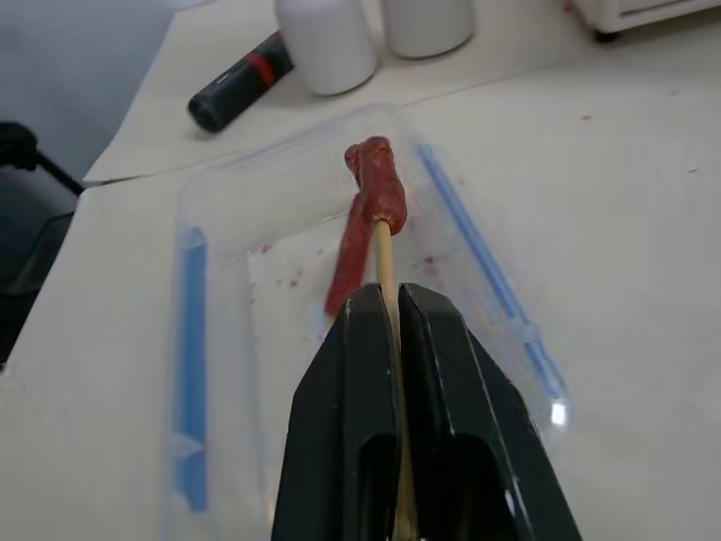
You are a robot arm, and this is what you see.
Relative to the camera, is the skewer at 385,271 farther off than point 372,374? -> Yep
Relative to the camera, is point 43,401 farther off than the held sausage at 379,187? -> Yep
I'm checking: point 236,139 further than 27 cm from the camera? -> Yep
